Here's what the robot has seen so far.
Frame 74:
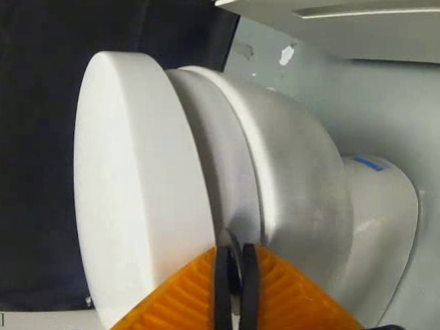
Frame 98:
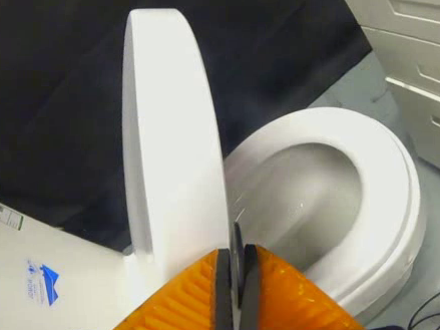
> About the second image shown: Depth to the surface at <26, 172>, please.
962mm
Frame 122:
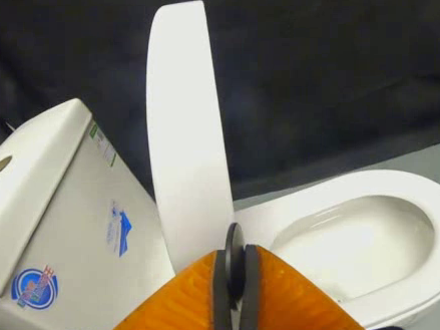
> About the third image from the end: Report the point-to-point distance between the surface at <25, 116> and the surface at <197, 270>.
804mm
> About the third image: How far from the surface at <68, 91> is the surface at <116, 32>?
282mm
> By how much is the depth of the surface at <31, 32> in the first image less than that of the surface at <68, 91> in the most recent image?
303mm
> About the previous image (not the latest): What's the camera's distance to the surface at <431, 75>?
330mm
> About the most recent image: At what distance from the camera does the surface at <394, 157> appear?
1130mm
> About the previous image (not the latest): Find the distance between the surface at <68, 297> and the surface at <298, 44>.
993mm
